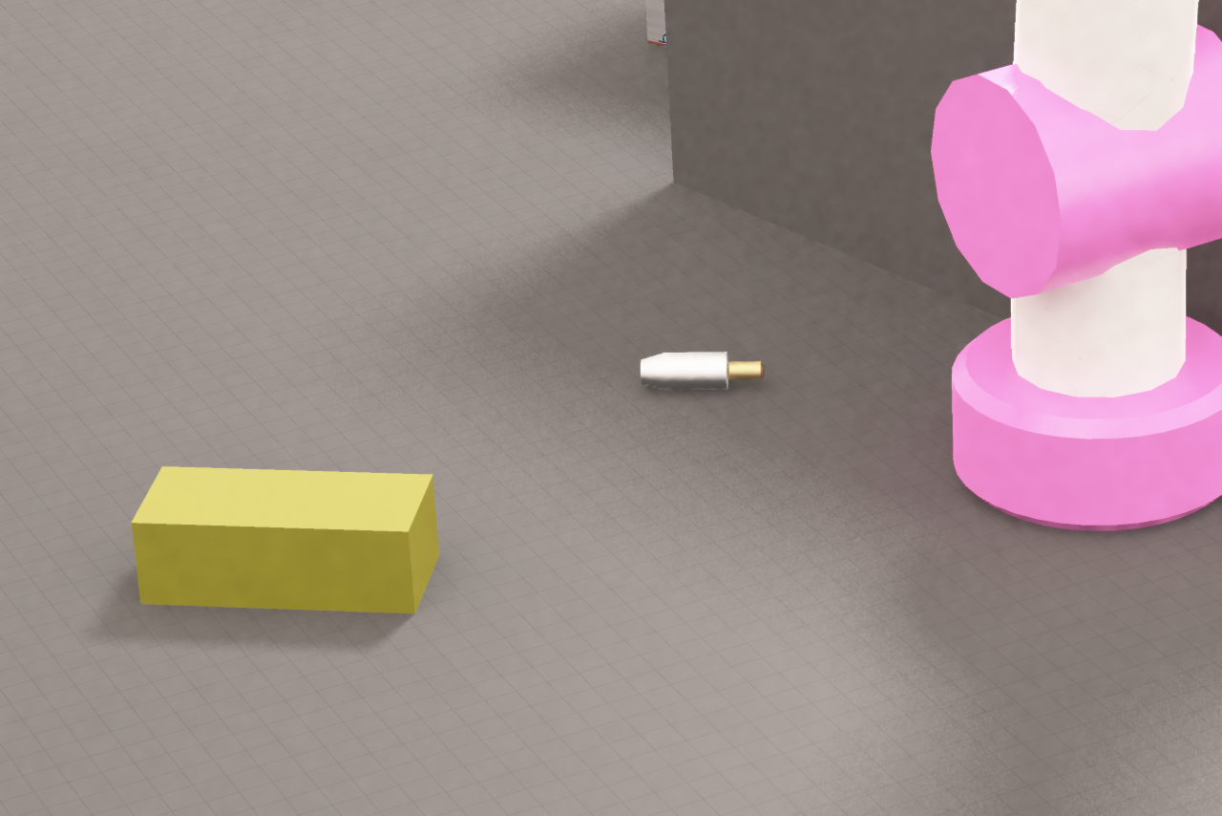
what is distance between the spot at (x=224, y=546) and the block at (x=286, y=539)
0.7 in

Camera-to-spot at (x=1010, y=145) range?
45.6 in

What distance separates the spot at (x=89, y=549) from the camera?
48.0 in

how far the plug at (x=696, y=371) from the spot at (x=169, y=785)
9.9 in

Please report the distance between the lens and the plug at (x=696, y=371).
50.4 in

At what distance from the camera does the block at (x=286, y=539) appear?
46.1 in

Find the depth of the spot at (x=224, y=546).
46.3 in

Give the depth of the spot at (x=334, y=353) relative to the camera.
52.2 in

